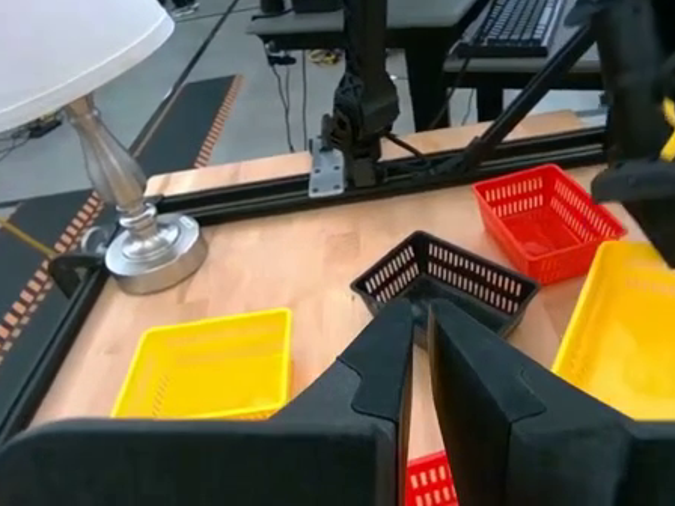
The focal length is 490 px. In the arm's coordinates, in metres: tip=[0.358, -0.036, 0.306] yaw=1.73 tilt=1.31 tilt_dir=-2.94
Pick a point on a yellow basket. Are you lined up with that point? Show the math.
Yellow basket: at (659, 339)
Going straight down, the gripper lands: below the image
Gap right in the image ≈ 0.186 m
Gap up in the image ≈ 0.194 m
Image right, in the arm's axes = (cos(yaw), sin(yaw)) = (cos(1.73), sin(1.73)) = (-0.159, 0.987)
Image up, in the arm's axes = (-sin(yaw), cos(yaw)) = (-0.987, -0.159)
Move = gap right × image right + gap up × image up = 0.186 × (-0.159, 0.987) + 0.194 × (-0.987, -0.159) = (-0.221, 0.153) m
Target = tip + move = (0.358, -0.036) + (-0.221, 0.153) = (0.137, 0.117) m
Length of the move = √((-0.221)² + 0.153²) = 0.269 m
Lined up (within 0.02 m)? 0.269 ≥ 0.02, so no
